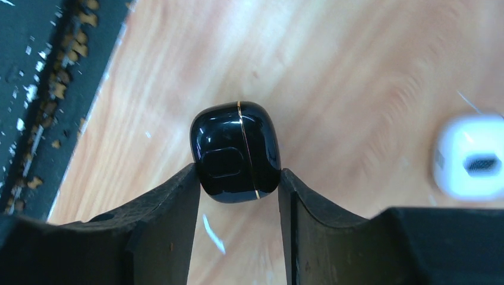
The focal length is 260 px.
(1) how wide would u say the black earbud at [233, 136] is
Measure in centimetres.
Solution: I'd say 4.2 centimetres.
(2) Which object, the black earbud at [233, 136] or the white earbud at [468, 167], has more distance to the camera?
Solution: The white earbud is the more distant one.
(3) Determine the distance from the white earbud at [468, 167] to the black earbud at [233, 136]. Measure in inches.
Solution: I'd say 5.6 inches.
